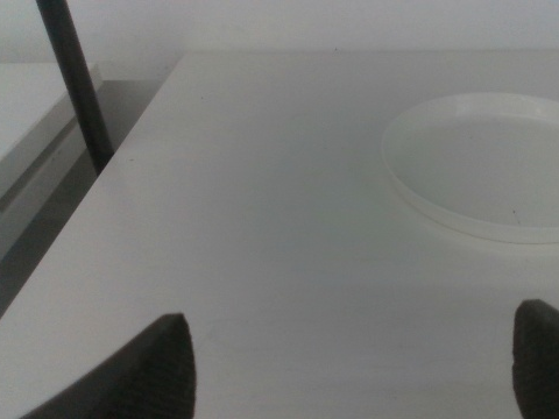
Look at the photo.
How far apart sideways are the gripper tips and the dark thin pole at (89, 105), and in what direction (cm)? Reply in plain English.

My estimate is 19.2 centimetres to the left.

I'd like to know the vertical offset, gripper frame, from my fingers' line to the dark thin pole at (89, 105). (in cm) Reply in plain English.

Go 0.3 centimetres up.

right shift needed to reach the white bowl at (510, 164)?

Yes.

How far does the hand need to go straight ahead to be even with the dark thin pole at (89, 105) (cm)? Reply in plain English.

I'd say 30.0 centimetres.

